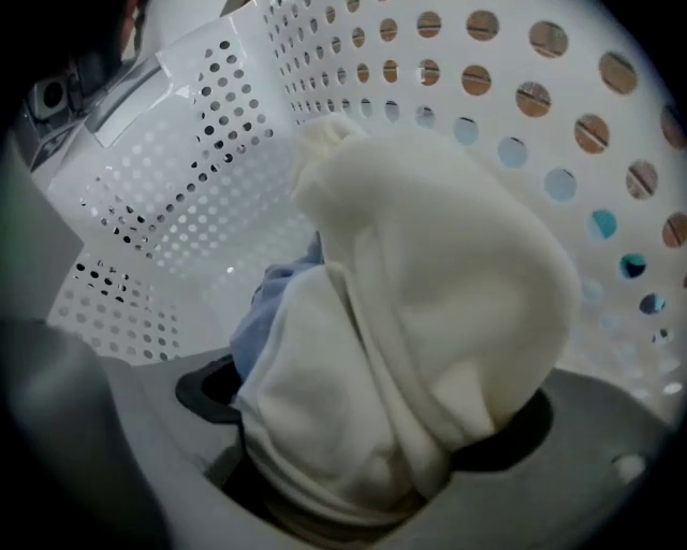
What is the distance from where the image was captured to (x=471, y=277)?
5.7cm

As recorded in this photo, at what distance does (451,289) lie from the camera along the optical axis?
0.196ft

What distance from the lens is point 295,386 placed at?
2.22 inches

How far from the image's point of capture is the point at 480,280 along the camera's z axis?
55 millimetres

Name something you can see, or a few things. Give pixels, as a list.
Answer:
- blue cloth (274, 310)
- basket wall (215, 161)
- cream garment (429, 322)

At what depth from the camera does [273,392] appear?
5.7cm

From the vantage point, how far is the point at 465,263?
0.06 m
